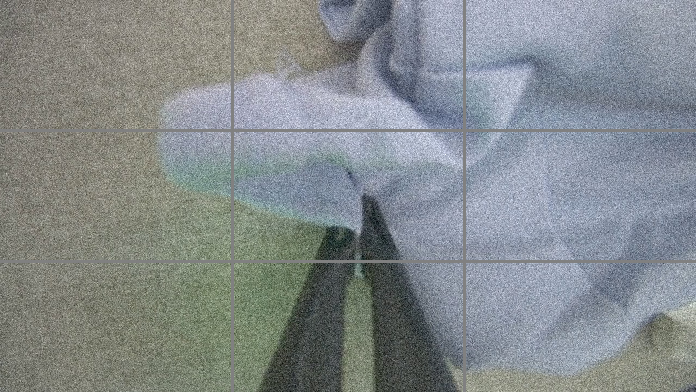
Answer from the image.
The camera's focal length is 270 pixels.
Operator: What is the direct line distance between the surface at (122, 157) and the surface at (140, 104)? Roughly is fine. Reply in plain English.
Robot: The distance is about 2 cm.
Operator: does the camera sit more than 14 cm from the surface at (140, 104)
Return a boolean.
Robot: False
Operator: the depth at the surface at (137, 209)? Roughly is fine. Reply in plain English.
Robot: 9 cm.
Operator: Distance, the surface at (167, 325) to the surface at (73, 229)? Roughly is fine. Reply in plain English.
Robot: Looks like 5 cm.
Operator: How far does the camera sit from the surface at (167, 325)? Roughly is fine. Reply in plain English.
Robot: About 9 cm.
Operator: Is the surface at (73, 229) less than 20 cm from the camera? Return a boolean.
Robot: True
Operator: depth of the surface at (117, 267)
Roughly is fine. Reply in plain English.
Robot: Maybe 9 cm.
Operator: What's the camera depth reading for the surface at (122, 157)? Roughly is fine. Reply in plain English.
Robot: It's 8 cm away.
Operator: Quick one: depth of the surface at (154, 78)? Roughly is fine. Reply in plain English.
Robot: About 9 cm.
